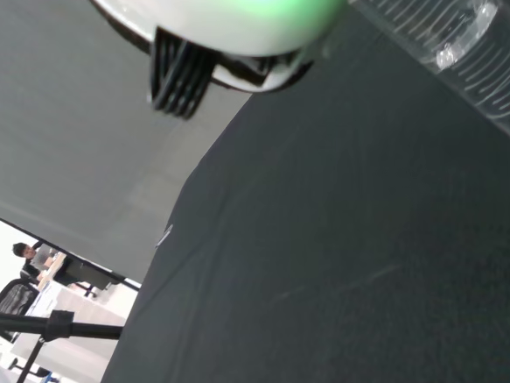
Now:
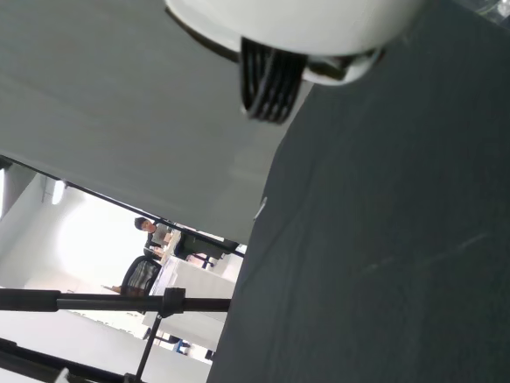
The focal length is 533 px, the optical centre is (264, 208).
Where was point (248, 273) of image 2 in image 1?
[147, 299]
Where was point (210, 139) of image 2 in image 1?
[113, 163]
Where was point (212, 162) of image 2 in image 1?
[112, 186]
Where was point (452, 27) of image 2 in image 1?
[371, 84]
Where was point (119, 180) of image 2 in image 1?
[6, 193]
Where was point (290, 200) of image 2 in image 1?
[199, 229]
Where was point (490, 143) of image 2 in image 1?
[402, 187]
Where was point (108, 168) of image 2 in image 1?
out of view
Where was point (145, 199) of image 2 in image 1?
[32, 217]
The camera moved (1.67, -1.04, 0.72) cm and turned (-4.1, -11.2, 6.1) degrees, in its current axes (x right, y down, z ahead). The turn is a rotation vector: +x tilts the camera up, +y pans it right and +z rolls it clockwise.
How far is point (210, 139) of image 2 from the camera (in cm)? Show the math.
Match in image 1: (113, 163)
Lens distortion: small
Without the rotation = (113, 163) rotated by (4.1, 11.2, -6.1) degrees = (214, 137)
Disparity in x = 214 - 210 = 4 px, too small to triangulate
Depth by eye: about 186.9 cm
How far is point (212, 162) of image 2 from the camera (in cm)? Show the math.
Match in image 1: (112, 186)
Lens distortion: small
Without the rotation = (112, 186) rotated by (4.1, 11.2, -6.1) degrees = (216, 159)
Disparity in x = 216 - 212 = 4 px, too small to triangulate
Depth by eye: about 198.9 cm
